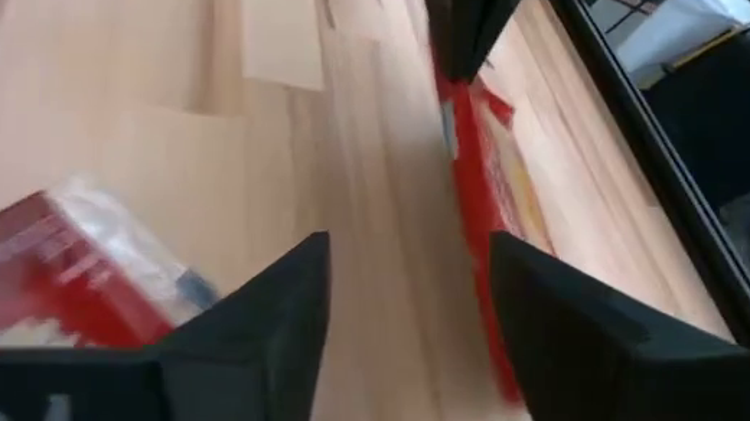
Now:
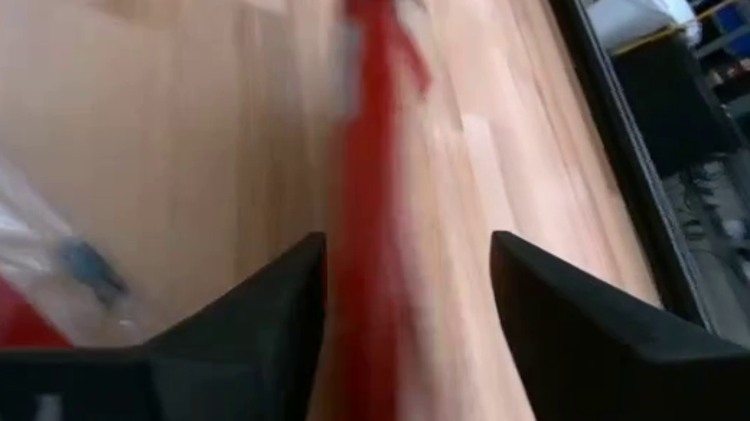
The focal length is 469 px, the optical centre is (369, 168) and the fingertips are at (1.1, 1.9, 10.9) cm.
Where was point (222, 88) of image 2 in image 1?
[281, 154]
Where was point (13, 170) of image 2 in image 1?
[145, 228]
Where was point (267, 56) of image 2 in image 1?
[312, 126]
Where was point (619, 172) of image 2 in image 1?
[659, 188]
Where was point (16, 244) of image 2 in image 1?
[153, 278]
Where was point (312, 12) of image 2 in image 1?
[346, 84]
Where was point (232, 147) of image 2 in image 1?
[292, 197]
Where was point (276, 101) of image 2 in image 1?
[321, 159]
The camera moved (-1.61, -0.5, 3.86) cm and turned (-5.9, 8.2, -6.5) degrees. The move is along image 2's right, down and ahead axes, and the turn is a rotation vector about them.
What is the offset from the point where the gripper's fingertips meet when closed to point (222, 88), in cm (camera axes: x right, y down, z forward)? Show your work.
In image 1: (281, 154)
Lens distortion: small
With the camera's turn undone = (281, 154) rotated by (5.9, -8.2, 6.5) degrees = (213, 90)
Parallax in x = 213 - 222 = -9 px, too small to triangulate
Depth by eye ≈ 15.4 cm
Right of the camera = (x - centre x) × depth / focal length = (222 - 369) × 15.4 / 469 = -4.8 cm
Down from the camera = (y - centre y) × depth / focal length = (88 - 168) × 15.4 / 469 = -2.6 cm
Offset = (right, down, depth) - fingertips = (-4.8, -2.6, 15.4) - (1.1, 1.9, 10.9) = (-5.9, -4.5, 4.5) cm
Is that point where the fingertips would close? no
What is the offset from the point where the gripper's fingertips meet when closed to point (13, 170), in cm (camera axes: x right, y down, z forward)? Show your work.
In image 1: (145, 228)
Lens distortion: small
With the camera's turn undone = (145, 228) rotated by (5.9, -8.2, 6.5) degrees = (54, 151)
Parallax in x = 54 - 13 = 41 px
Pixels from centre = 54 - 369 = -315 px
Depth = (focal length × move right - pixels from centre × move ahead) / parallax = (469 × (-1.61) - (-315) × 3.86) / 41 = (-755.09 - (-1215.9)) / 41 = 460.81 / 41 = 11.2 cm
Right of the camera = (x - centre x) × depth / focal length = (13 - 369) × 11.2 / 469 = -8.5 cm
Down from the camera = (y - centre y) × depth / focal length = (170 - 168) × 11.2 / 469 = 0.0 cm
Offset = (right, down, depth) - fingertips = (-8.5, 0.0, 11.2) - (1.1, 1.9, 10.9) = (-9.6, -1.9, 0.3) cm
Is that point where the fingertips would close? no
